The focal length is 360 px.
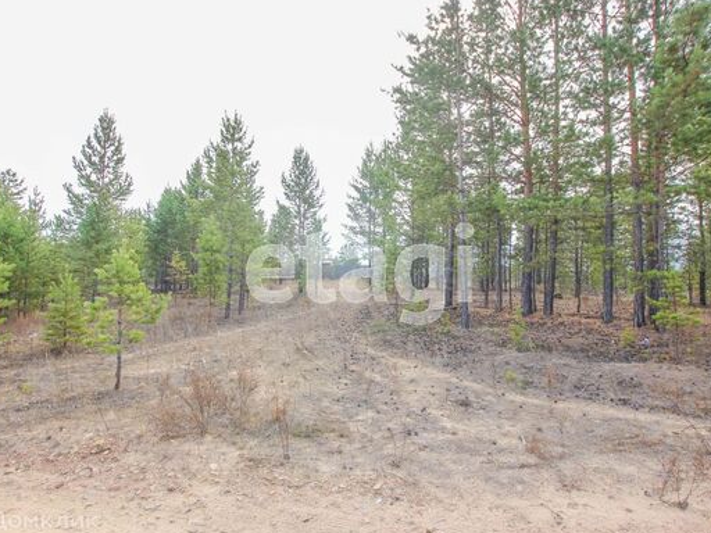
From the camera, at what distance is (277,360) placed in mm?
10643

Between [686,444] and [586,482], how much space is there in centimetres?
225

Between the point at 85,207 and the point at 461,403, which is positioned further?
the point at 85,207

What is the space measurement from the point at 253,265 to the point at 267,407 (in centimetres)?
1791

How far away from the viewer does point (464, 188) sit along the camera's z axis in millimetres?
14563

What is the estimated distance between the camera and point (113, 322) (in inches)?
333

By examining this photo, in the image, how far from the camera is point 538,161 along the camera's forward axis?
549 inches

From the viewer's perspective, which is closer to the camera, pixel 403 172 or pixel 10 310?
pixel 403 172

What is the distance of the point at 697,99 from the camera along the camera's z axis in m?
8.87

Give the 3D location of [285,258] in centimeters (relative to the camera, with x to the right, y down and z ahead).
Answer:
(-665, -74, 3442)

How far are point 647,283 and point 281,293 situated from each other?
83.3ft

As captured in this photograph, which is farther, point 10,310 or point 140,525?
point 10,310

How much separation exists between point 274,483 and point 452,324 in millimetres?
12065

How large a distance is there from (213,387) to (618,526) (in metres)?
6.36

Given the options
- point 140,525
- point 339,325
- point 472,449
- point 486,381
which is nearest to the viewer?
point 140,525

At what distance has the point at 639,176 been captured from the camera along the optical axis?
11.7 metres

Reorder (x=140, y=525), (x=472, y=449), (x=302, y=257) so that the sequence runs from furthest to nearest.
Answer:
(x=302, y=257) → (x=472, y=449) → (x=140, y=525)

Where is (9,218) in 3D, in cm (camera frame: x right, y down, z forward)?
(-1810, -251, 1910)

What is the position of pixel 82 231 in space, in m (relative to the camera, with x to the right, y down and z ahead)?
(-15.93, -2.08, 21.29)

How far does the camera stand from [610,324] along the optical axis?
1345cm

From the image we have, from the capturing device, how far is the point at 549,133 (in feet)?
42.2

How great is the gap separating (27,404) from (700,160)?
18.2 meters

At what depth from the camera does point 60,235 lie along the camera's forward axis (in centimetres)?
3015
